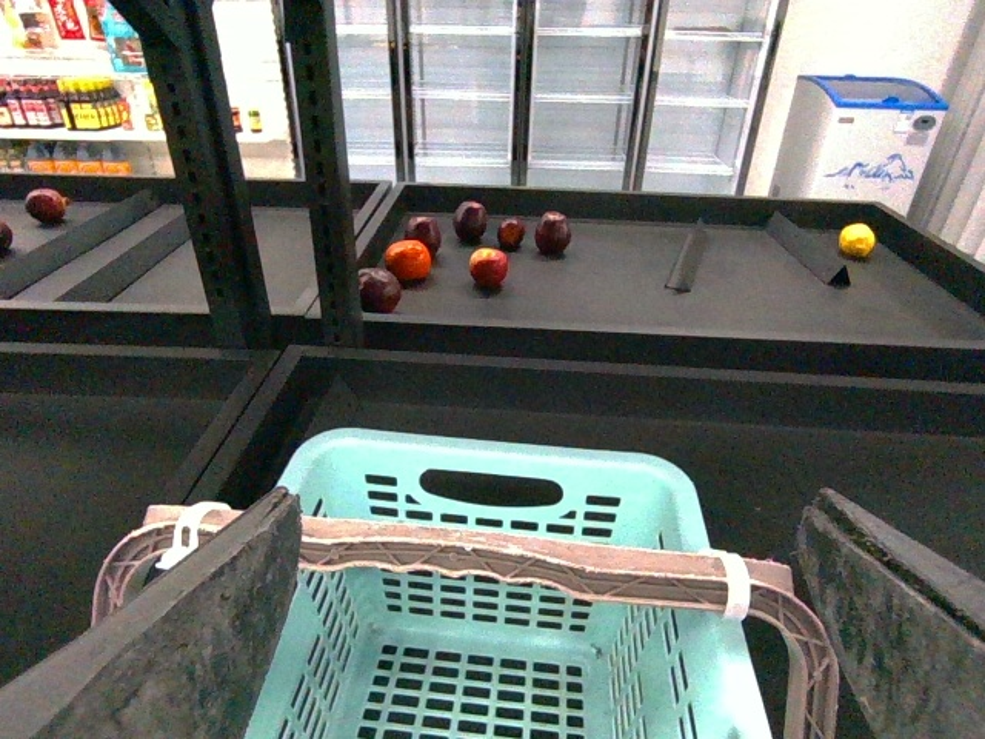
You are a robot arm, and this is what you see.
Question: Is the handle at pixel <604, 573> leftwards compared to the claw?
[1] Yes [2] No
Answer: [2] No

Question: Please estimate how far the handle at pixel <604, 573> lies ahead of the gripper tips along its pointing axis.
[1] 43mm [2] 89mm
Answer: [2] 89mm

